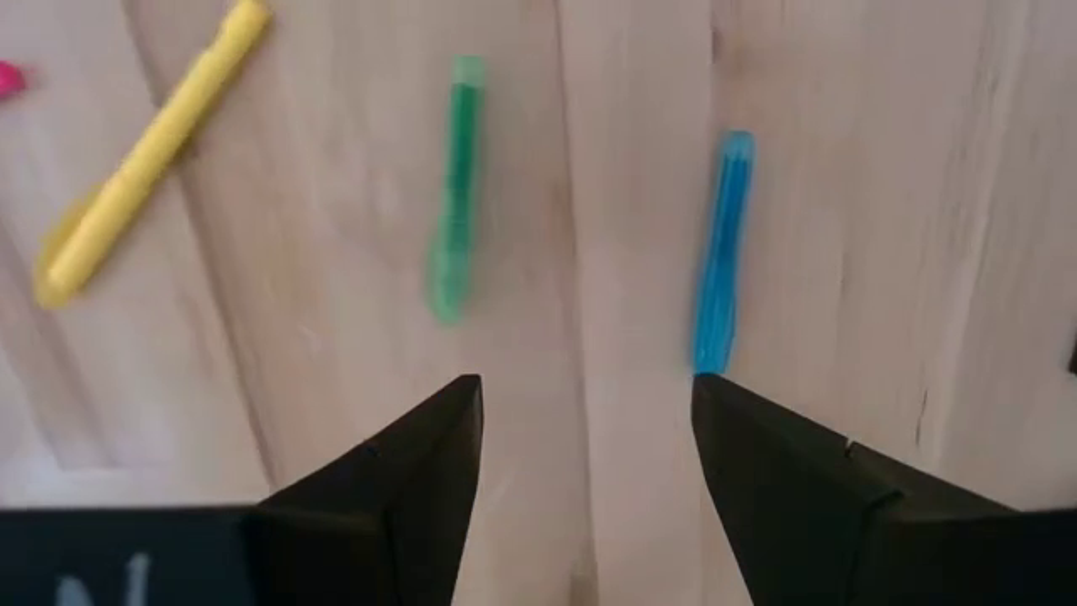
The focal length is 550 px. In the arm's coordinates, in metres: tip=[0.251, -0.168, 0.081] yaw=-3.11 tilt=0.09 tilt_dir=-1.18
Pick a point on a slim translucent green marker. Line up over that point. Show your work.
Slim translucent green marker: at (450, 251)
Going straight down, the gripper lands at: (580, 296)
Offset right in the image ≈ -0.046 m
Offset up in the image ≈ 0.017 m
Image right, in the arm's axes = (cos(yaw), sin(yaw)) = (cos(-3.11), sin(-3.11)) = (-1.000, -0.032)
Image up, in the arm's axes = (-sin(yaw), cos(yaw)) = (0.032, -1.000)
Move = offset right · image right + offset up · image up = -0.046 · (-1.000, -0.032) + 0.017 · (0.032, -1.000) = (0.047, -0.016) m
Target = tip + move = (0.251, -0.168) + (0.047, -0.016) = (0.298, -0.184) m
Length of the move = √(0.047² + (-0.016)²) = 0.050 m
Lined up before the move (within 0.02 m)? 0.050 ≥ 0.02, so no
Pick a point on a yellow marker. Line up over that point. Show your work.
Yellow marker: at (79, 241)
Going straight down, the gripper lands at: (580, 296)
Offset right in the image ≈ -0.174 m
Offset up in the image ≈ 0.022 m
Image right, in the arm's axes = (cos(yaw), sin(yaw)) = (cos(-3.11), sin(-3.11)) = (-1.000, -0.032)
Image up, in the arm's axes = (-sin(yaw), cos(yaw)) = (0.032, -1.000)
Move = offset right · image right + offset up · image up = -0.174 · (-1.000, -0.032) + 0.022 · (0.032, -1.000) = (0.175, -0.016) m
Target = tip + move = (0.251, -0.168) + (0.175, -0.016) = (0.426, -0.184) m
Length of the move = √(0.175² + (-0.016)²) = 0.176 m
Lined up before the move (within 0.02 m)? 0.176 ≥ 0.02, so no
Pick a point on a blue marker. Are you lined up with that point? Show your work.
Blue marker: at (716, 305)
Going straight down, the gripper lands at: (580, 296)
Offset right in the image ≈ 0.047 m
Offset up in the image ≈ -0.001 m
Image right, in the arm's axes = (cos(yaw), sin(yaw)) = (cos(-3.11), sin(-3.11)) = (-1.000, -0.032)
Image up, in the arm's axes = (-sin(yaw), cos(yaw)) = (0.032, -1.000)
Move = offset right · image right + offset up · image up = 0.047 · (-1.000, -0.032) + (-0.001) · (0.032, -1.000) = (-0.047, -0.001) m
Target = tip + move = (0.251, -0.168) + (-0.047, -0.001) = (0.204, -0.169) m
Length of the move = √((-0.047)² + (-0.001)²) = 0.047 m
Lined up (within 0.02 m)? 0.047 ≥ 0.02, so no
